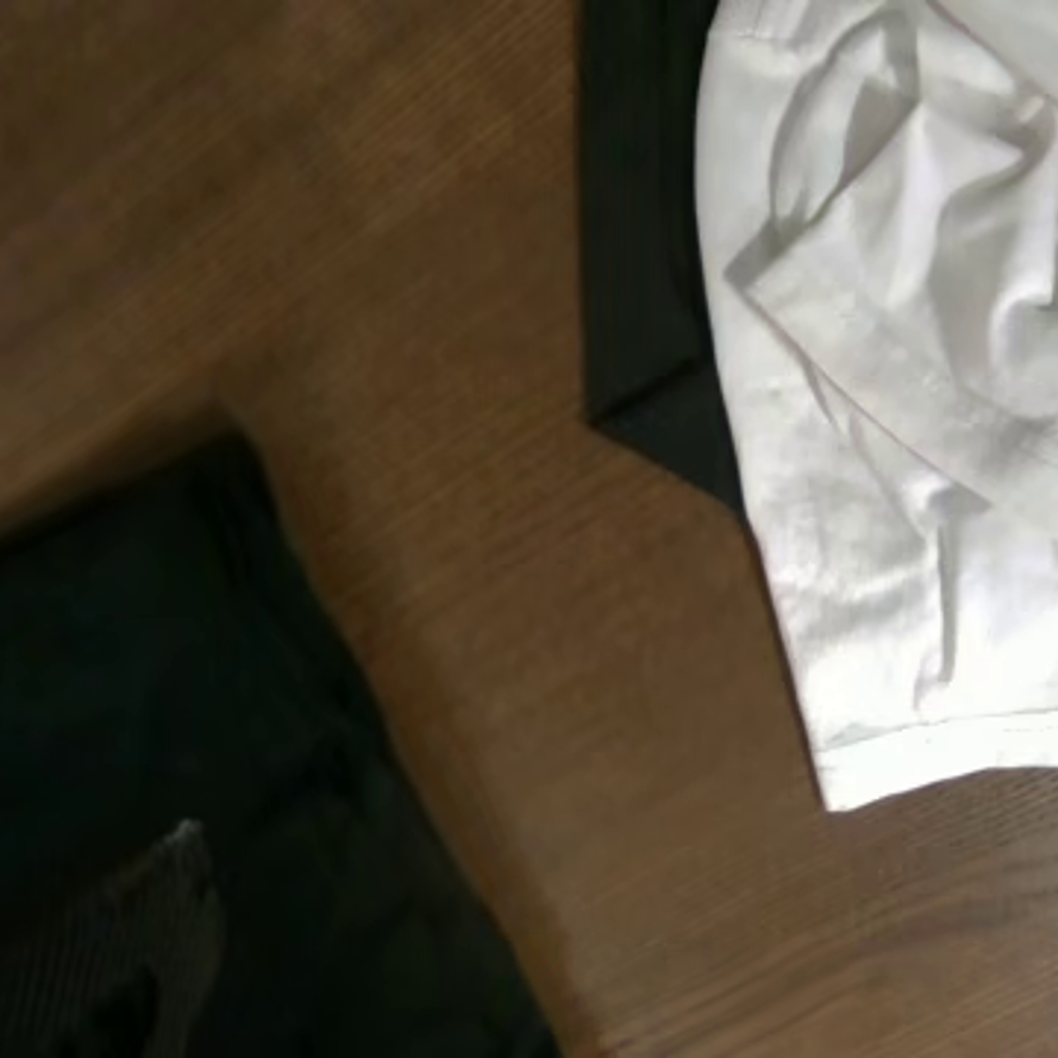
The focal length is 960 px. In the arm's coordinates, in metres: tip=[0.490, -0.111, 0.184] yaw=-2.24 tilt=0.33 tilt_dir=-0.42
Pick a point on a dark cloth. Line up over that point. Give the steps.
Dark cloth: pixel (101, 692)
Going straight down, the gripper lands at: (715, 573)
Offset right in the image ≈ -0.197 m
Offset up in the image ≈ -0.043 m
Image right, in the arm's axes = (cos(yaw), sin(yaw)) = (cos(-2.24), sin(-2.24)) = (-0.620, -0.784)
Image up, in the arm's axes = (-sin(yaw), cos(yaw)) = (0.784, -0.620)
Move = offset right · image right + offset up · image up = -0.197 · (-0.620, -0.784) + (-0.043) · (0.784, -0.620) = (0.088, 0.181) m
New position = tip + move = (0.490, -0.111) + (0.088, 0.181) = (0.578, 0.070) m
Length of the move = √(0.088² + 0.181²) = 0.201 m
Already lined up (within 0.02 m)? 0.201 ≥ 0.02, so no
